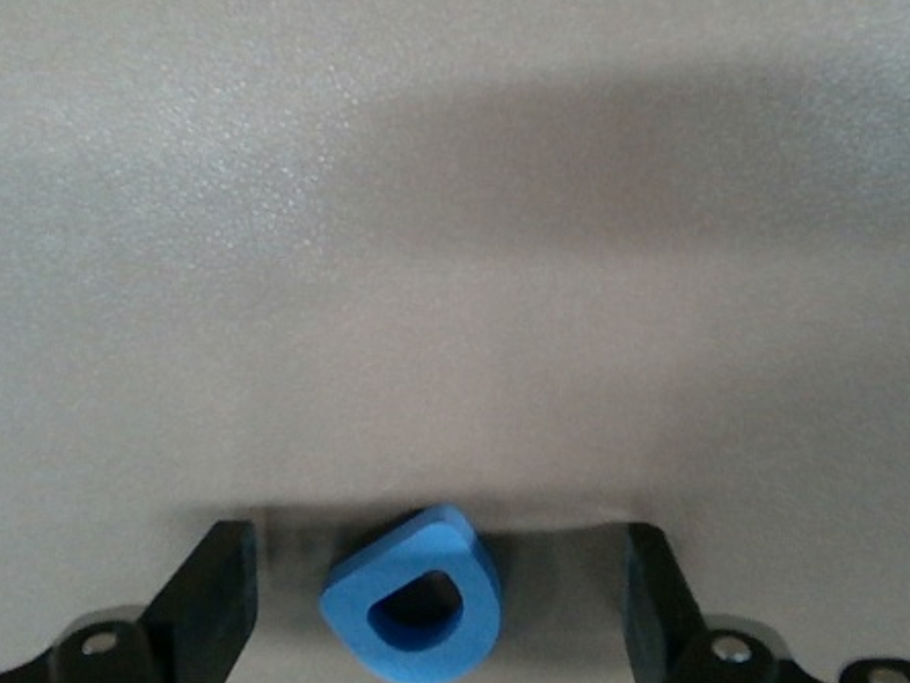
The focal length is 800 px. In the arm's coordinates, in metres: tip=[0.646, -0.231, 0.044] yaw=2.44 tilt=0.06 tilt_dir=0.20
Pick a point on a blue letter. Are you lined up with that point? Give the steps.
Blue letter: at (419, 599)
Where the gripper would land: (439, 570)
Error right in the image ~ -0.004 m
Error up in the image ~ -0.006 m
Image right, in the arm's axes = (cos(yaw), sin(yaw)) = (cos(2.44), sin(2.44)) = (-0.764, 0.645)
Image up, in the arm's axes = (-sin(yaw), cos(yaw)) = (-0.645, -0.764)
Move = error right * image right + error up * image up = -0.004 * (-0.764, 0.645) + (-0.006) * (-0.645, -0.764) = (0.007, 0.002) m
Target = tip + move = (0.646, -0.231) + (0.007, 0.002) = (0.653, -0.229) m
Length of the move = sqrt(0.007**2 + 0.002**2) = 0.007 m
Lined up (within 0.02 m)? 0.007 < 0.02, so yes
